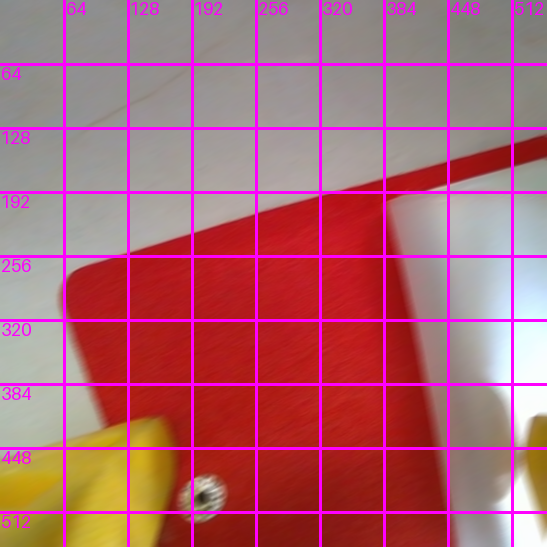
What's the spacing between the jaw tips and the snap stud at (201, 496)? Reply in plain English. Looks like 3.4 centimeters.
